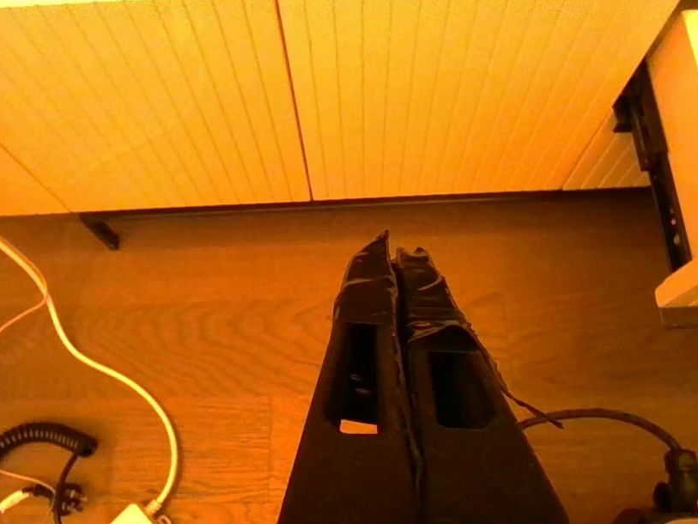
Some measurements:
Q: How far away from the viewer does the wooden floor near [216, 314] sit? In m, please. Number only.
A: 0.812
Q: Which one is closer up, pixel [399, 79] or pixel [98, 427]?
A: pixel [399, 79]
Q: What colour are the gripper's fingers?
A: The gripper's fingers are black.
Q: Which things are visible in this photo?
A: The photo shows a gripper with two fingers, a wood-patterned floor, grooved panels, several cables including a coiled one, and part of an open drawer or similar fixture at the right.
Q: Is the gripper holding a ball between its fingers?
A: No, it is not.
